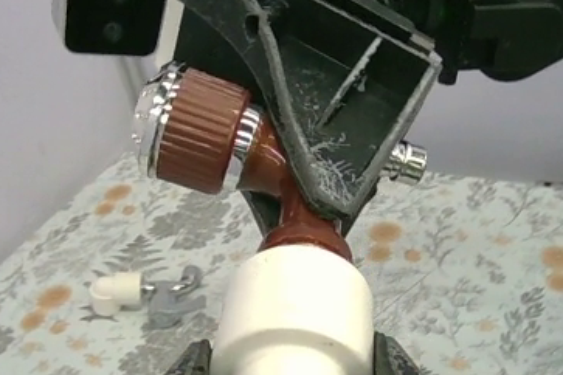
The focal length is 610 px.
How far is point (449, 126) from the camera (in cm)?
83.7
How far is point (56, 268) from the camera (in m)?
0.776
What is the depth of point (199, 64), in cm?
24.7
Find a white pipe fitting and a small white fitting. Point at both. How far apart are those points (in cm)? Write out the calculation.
White pipe fitting: at (290, 361), depth ≈ 12.2 cm
Small white fitting: at (112, 292), depth ≈ 67.6 cm
Difference across the image ≈ 21.2 cm
Depth difference = 67.6 − 12.2 = 55.4 cm
Distance = √(difference across the image² + depth difference²) = √(21.2² + 55.4²) = 59.3 cm
